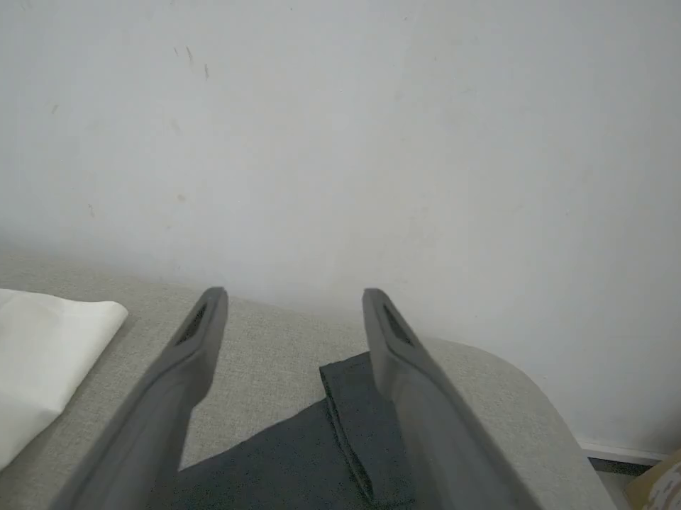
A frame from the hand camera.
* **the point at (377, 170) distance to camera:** 420 mm
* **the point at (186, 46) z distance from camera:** 343 mm
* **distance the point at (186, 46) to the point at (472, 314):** 503 mm
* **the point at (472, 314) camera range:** 539 mm
